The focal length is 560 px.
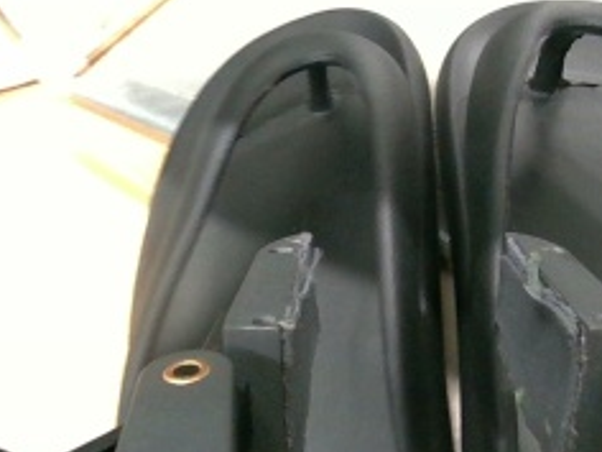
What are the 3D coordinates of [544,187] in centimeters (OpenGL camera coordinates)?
(8.8, 1.4, -19.1)

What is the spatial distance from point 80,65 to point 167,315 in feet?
0.75

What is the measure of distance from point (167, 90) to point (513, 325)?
0.26 metres

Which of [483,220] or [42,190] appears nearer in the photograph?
[483,220]

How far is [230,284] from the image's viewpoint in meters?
0.19

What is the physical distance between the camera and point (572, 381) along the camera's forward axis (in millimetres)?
69

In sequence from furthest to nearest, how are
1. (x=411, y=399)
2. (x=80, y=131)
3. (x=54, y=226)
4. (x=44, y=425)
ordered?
1. (x=80, y=131)
2. (x=54, y=226)
3. (x=44, y=425)
4. (x=411, y=399)

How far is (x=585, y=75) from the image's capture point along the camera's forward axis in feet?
0.69

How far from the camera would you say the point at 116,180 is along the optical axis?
289mm

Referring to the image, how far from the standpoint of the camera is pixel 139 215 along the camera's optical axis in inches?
10.60

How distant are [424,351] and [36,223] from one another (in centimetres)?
23.1

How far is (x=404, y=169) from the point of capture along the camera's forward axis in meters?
0.14

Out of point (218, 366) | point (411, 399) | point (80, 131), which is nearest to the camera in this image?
point (218, 366)

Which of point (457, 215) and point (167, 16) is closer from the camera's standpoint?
point (457, 215)

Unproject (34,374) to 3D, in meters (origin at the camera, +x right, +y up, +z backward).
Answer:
(-0.106, -0.059, -0.232)

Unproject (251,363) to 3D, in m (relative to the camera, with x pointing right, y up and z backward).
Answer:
(-0.006, -0.018, -0.073)

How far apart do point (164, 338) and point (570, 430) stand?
0.14 m

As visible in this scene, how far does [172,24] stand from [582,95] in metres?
0.25

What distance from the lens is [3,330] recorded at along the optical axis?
250 millimetres

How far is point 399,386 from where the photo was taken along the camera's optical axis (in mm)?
113

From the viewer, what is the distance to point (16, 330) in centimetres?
24.8

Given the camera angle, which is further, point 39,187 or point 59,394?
point 39,187
